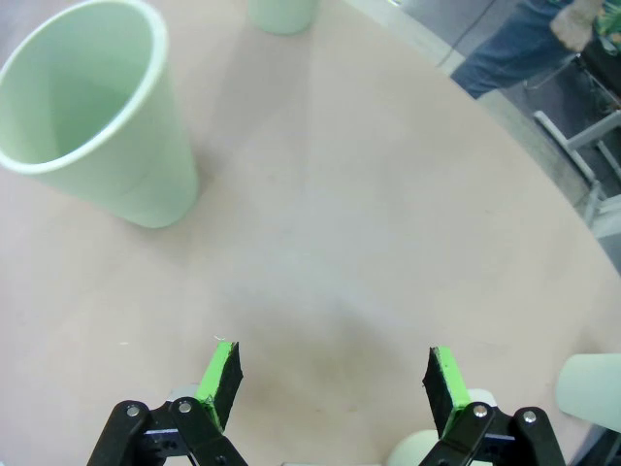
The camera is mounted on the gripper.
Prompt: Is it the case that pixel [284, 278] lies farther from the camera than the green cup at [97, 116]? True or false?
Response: true

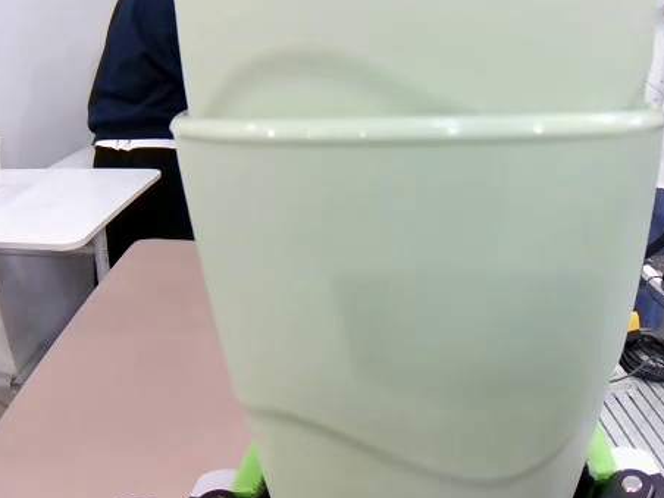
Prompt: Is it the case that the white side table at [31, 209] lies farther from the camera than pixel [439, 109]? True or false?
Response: true

